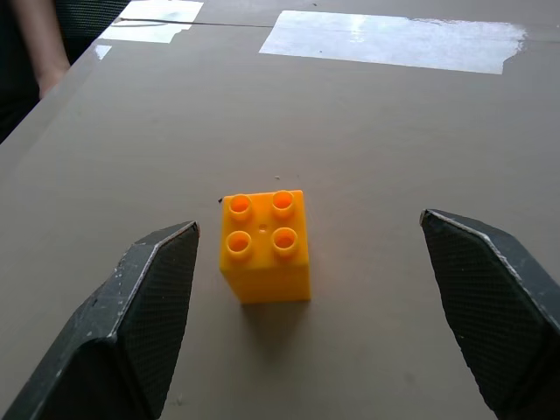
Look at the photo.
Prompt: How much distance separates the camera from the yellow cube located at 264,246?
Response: 0.125 metres.

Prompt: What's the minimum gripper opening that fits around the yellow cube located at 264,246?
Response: 0.031 metres.

